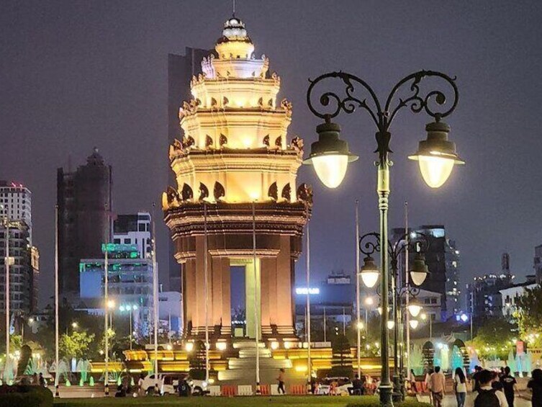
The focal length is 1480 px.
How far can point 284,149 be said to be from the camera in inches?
2825

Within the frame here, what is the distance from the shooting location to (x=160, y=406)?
37.6 metres

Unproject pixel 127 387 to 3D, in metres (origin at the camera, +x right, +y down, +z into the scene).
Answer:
(-5.75, 7.37, 59.46)

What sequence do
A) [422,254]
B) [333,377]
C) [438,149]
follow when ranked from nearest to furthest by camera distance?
1. [438,149]
2. [422,254]
3. [333,377]

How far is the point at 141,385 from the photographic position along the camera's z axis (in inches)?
2316

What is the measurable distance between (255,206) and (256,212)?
0.44 metres

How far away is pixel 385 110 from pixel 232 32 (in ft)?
182

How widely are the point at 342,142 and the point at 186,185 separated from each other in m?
52.7

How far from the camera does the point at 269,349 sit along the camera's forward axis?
69.4 m

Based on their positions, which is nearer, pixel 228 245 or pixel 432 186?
pixel 432 186

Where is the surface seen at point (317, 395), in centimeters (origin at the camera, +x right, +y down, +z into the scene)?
(166, 680, 5261)

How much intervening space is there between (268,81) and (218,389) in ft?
56.2

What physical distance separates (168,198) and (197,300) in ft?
17.8

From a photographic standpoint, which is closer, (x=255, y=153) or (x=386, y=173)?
(x=386, y=173)

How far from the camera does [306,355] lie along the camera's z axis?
70016mm

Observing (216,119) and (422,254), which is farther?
(216,119)

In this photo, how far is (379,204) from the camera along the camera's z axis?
21.0 metres

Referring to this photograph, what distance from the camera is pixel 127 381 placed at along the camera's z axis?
6158 centimetres

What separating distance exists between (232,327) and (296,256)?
7.28 metres

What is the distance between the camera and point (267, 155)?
7113 cm

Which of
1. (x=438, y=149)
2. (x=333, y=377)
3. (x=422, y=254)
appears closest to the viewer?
(x=438, y=149)

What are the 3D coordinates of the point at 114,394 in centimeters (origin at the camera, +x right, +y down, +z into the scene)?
(-658, 804, 6239)

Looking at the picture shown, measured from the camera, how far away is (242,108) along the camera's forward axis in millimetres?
72241
